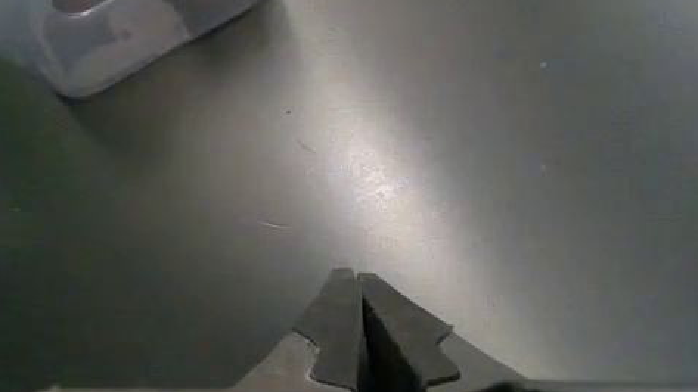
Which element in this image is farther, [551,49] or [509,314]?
[551,49]

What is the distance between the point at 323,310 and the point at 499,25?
20.4 centimetres

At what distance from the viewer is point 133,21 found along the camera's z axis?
0.200 metres

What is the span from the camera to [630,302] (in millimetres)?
206

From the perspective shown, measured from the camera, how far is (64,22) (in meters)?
0.177

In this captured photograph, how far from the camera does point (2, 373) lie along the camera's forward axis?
0.193m

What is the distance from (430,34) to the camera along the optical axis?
0.786 ft

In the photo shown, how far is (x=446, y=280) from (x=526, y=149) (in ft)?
0.232

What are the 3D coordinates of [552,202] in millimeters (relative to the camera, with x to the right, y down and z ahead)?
(89, 3, 218)

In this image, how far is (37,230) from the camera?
21.0 cm

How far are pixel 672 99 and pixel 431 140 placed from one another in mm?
111

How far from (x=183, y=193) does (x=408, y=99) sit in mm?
114

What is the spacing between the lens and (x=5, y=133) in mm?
223

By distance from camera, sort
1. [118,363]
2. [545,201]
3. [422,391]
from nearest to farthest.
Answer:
[422,391], [118,363], [545,201]

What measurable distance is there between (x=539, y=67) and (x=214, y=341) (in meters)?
0.195

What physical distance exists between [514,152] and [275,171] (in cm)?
10.9

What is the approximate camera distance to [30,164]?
219 millimetres

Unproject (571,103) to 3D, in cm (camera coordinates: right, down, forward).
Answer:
(10.2, -4.2, 23.1)

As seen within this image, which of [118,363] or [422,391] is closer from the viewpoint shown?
[422,391]

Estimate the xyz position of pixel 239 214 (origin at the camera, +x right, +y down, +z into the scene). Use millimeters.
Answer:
(-50, 8, 214)

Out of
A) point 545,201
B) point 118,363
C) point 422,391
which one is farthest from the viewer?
point 545,201

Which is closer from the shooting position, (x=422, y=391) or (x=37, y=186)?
(x=422, y=391)

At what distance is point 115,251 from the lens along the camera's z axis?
8.22 inches
